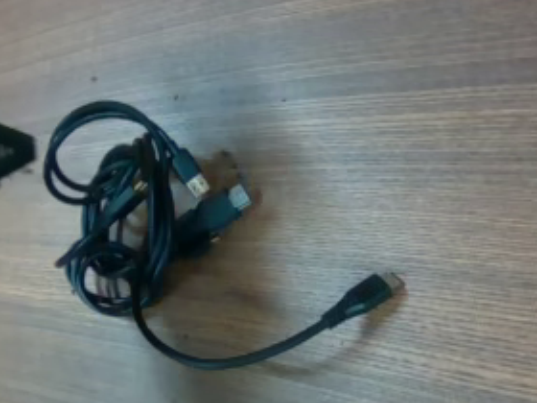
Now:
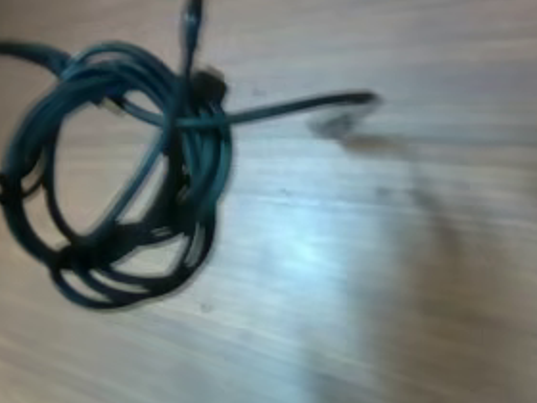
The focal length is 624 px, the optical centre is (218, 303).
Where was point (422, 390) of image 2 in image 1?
[261, 332]
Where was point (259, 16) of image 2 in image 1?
[81, 0]
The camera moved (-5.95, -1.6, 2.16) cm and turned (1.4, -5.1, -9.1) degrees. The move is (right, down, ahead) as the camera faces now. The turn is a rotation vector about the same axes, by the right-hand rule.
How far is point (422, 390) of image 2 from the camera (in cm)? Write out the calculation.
In image 1: (261, 332)
Lens distortion: small
Without the rotation = (261, 332) rotated by (-1.4, 5.1, 9.1) degrees = (311, 359)
Shift in x = 311 - 422 = -111 px
Pixels from centre = 311 - 218 = 93 px
Depth = (focal length × move right - pixels from centre × move ahead) / shift = (624 × (-5.95) - 93 × 2.16) / (-111) = (-3712.8 - 200.88) / (-111) = -3913.68 / (-111) = 35.3 cm
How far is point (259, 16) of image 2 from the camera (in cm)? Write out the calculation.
In image 1: (81, 0)
Lens distortion: small
Without the rotation = (81, 0) rotated by (-1.4, 5.1, 9.1) degrees = (186, 9)
Shift in x = 186 - 259 = -73 px
Pixels from centre = 186 - 218 = -32 px
Depth = (focal length × move right - pixels from centre × move ahead) / shift = (624 × (-5.95) - (-32) × 2.16) / (-73) = (-3712.8 - (-69.12)) / (-73) = -3643.68 / (-73) = 49.9 cm
